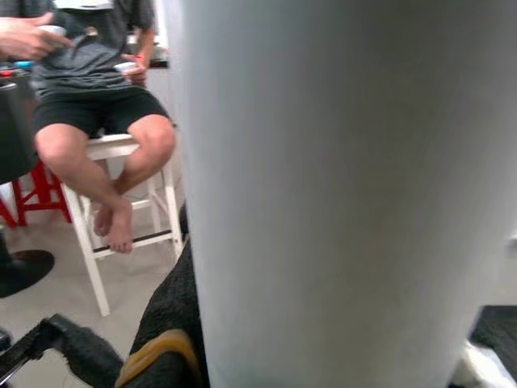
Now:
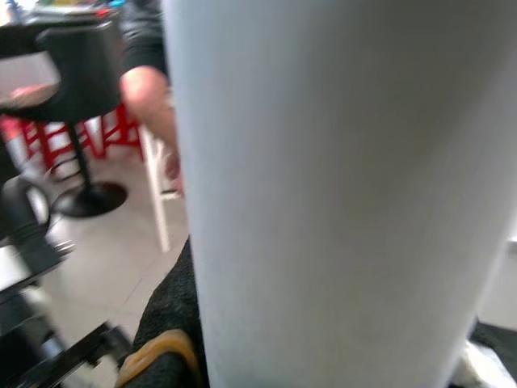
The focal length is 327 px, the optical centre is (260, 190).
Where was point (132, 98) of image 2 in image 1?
[49, 156]
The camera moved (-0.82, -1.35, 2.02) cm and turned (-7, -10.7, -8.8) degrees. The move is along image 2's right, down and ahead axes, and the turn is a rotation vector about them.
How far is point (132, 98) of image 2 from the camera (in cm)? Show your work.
In image 1: (49, 156)
Lens distortion: small
With the camera's turn undone = (49, 156) rotated by (7, 10.7, 8.8) degrees = (133, 95)
Parallax in y = 95 − 98 = -3 px, too small to triangulate
Estimated depth ≈ 86.7 cm
